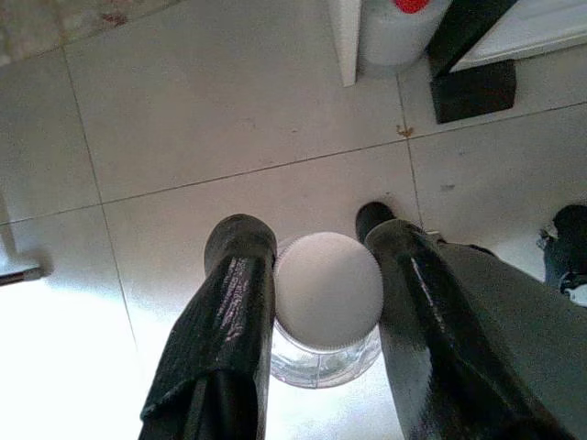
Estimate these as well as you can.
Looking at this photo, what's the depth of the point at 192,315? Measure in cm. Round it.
around 7 centimeters
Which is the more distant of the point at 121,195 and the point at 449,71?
the point at 121,195
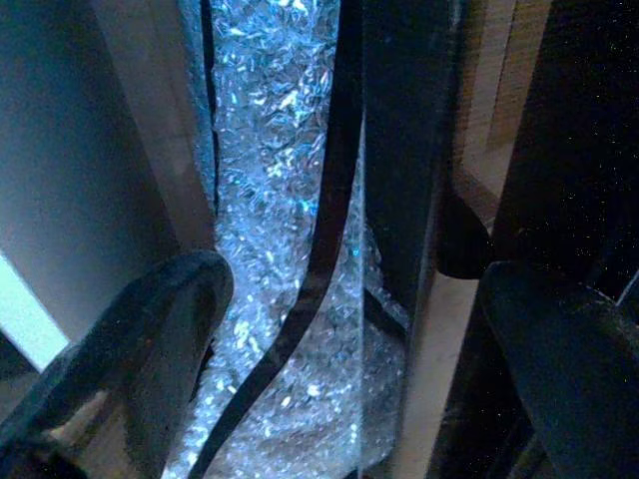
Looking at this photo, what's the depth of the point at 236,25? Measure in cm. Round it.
around 10 centimeters
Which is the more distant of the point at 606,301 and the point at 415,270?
the point at 415,270
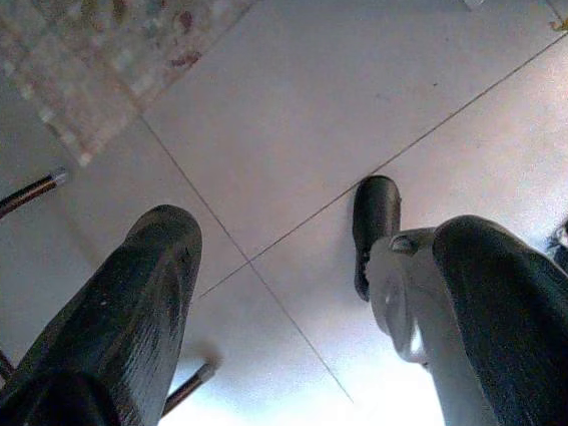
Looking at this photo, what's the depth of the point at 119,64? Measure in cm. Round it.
around 67 centimeters
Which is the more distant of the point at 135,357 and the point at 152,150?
the point at 152,150
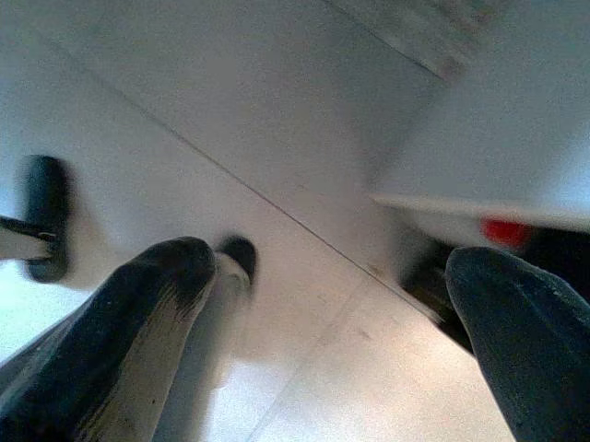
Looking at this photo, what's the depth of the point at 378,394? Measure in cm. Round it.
around 67 centimeters
